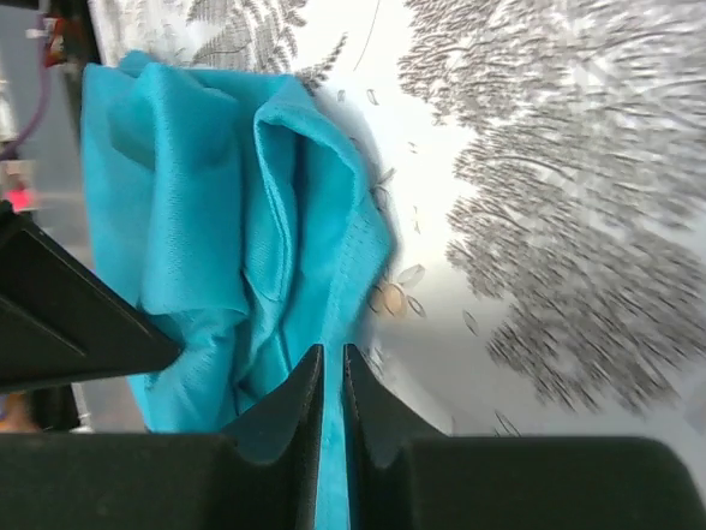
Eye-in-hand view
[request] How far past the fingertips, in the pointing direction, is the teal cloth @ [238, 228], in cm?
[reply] 5.2 cm
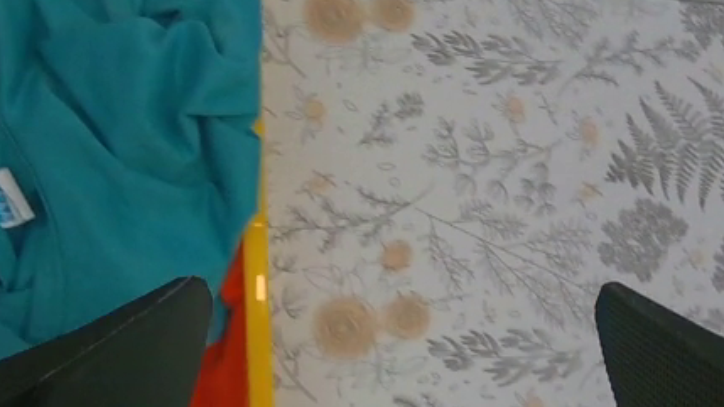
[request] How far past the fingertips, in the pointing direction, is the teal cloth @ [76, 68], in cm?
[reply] 17.0 cm
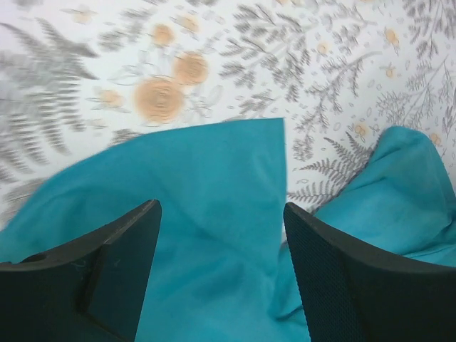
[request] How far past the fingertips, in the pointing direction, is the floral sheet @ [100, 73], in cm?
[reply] 13.2 cm
